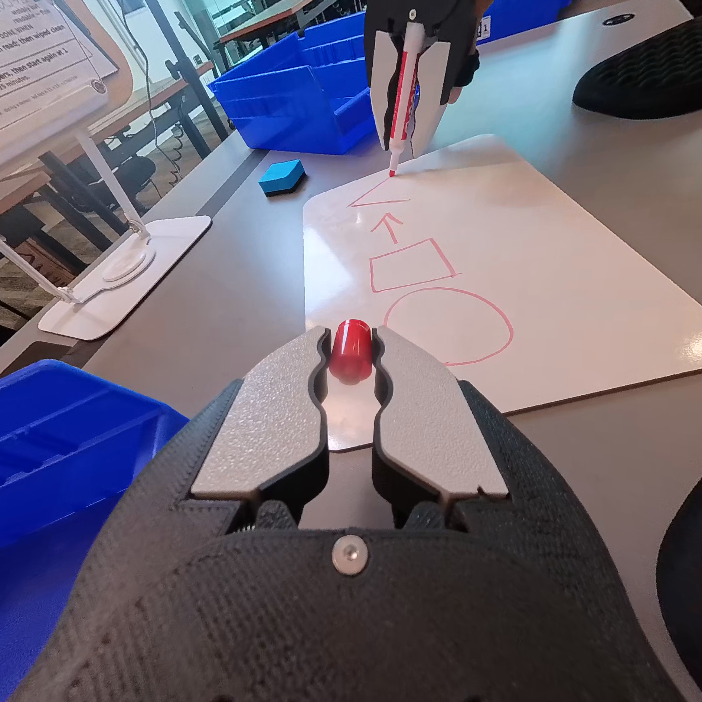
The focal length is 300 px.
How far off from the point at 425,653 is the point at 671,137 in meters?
0.394

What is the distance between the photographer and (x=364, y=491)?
161 millimetres

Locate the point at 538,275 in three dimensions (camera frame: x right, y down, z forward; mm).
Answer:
(130, -52, 206)

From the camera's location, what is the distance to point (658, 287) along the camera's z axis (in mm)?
176

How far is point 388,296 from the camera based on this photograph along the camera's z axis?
0.237 meters

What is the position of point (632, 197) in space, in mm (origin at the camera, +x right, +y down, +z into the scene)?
(209, -114, 222)

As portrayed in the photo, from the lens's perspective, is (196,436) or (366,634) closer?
(366,634)

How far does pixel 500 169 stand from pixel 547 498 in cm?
32.7

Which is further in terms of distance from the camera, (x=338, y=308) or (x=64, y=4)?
(x=64, y=4)

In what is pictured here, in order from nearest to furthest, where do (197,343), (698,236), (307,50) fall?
(698,236) → (197,343) → (307,50)

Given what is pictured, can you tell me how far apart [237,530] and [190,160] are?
164.72 inches

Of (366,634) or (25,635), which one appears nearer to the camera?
(366,634)

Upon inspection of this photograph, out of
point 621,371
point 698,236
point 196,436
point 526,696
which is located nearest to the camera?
point 526,696

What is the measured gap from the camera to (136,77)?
12.991ft

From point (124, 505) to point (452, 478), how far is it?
0.225ft

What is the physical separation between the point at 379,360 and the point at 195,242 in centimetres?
39.6

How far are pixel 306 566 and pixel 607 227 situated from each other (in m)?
0.280

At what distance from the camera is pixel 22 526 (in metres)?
0.197

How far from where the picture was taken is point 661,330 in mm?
162

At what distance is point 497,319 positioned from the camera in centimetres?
19.6

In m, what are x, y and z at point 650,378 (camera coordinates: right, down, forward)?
(0.151, 0.014, 0.150)

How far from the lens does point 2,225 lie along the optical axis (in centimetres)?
112.9

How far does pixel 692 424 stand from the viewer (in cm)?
13.6
